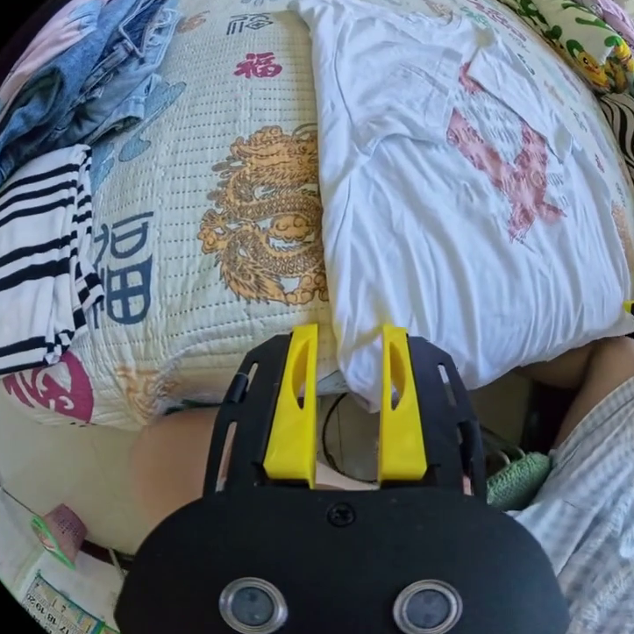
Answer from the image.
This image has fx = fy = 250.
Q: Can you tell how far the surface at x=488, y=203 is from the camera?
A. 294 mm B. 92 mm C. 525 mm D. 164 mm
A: D.
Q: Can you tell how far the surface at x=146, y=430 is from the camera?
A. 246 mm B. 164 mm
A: B.
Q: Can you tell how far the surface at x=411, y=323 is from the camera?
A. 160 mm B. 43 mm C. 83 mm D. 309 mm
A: A.
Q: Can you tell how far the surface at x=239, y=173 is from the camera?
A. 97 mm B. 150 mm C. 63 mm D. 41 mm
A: B.
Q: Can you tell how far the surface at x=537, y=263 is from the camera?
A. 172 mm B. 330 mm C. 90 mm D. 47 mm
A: A.
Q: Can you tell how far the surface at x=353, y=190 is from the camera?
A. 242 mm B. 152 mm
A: B.
